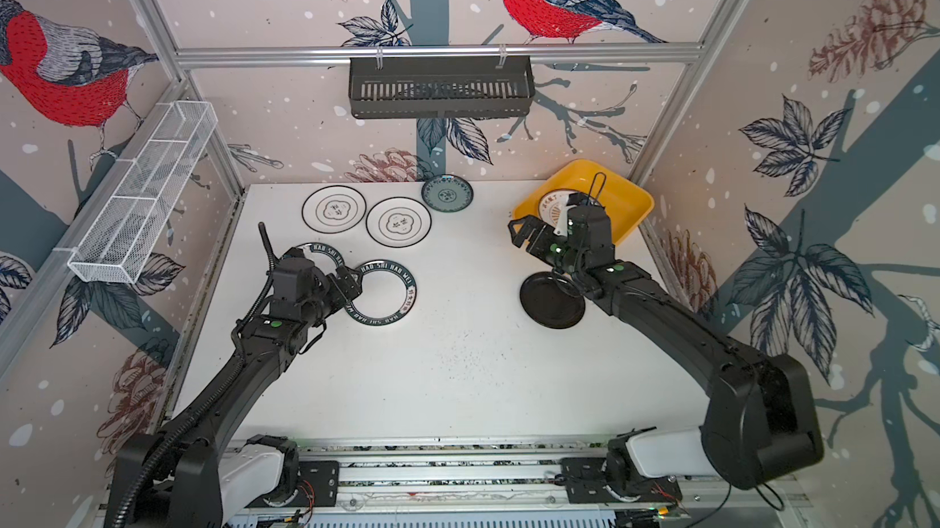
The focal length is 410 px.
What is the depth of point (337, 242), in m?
1.092
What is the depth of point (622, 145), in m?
1.169
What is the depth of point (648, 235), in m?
1.166
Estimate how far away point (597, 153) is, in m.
1.195
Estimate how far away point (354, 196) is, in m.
1.197
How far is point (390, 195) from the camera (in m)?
1.197
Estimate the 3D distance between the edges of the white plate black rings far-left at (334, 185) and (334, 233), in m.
0.156
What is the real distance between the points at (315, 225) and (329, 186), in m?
0.145
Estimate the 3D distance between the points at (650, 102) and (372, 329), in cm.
89.8
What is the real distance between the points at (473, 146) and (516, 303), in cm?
46.0
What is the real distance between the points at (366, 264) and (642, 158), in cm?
83.0
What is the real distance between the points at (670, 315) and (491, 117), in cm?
71.4
